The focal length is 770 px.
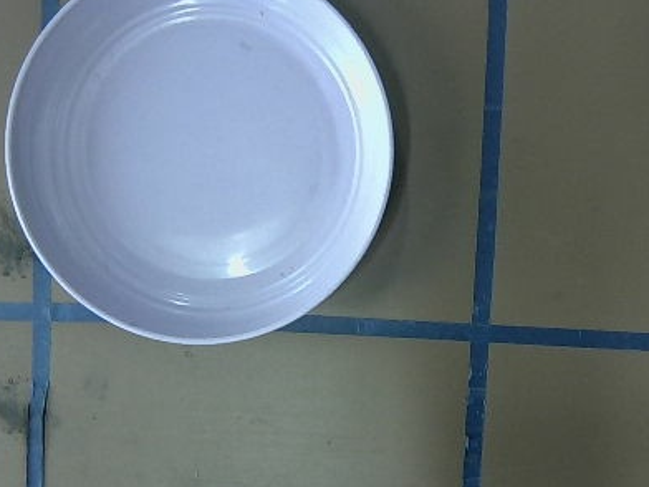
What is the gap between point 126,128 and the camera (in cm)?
42.1

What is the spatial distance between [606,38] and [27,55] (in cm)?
31.0

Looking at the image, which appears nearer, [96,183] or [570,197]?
[570,197]

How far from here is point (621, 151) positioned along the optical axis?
39.1cm

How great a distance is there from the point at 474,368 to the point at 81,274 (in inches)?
8.31

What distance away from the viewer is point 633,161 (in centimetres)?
39.0

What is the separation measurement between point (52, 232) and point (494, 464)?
0.862ft

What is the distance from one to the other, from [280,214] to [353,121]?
0.207 ft

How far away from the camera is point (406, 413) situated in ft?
1.353

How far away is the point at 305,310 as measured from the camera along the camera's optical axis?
388mm

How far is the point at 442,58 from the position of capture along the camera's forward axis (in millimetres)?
401

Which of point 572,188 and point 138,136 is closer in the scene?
point 572,188

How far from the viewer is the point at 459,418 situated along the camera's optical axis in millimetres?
409

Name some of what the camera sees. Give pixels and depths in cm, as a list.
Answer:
- plate (199, 146): 41.8 cm

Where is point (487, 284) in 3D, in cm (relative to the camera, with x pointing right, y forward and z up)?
(8.7, 40.3, -2.2)

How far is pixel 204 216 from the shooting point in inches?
16.51

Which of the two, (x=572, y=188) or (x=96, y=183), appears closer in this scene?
(x=572, y=188)

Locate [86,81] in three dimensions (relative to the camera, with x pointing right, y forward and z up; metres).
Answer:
(-0.123, 0.416, 0.085)
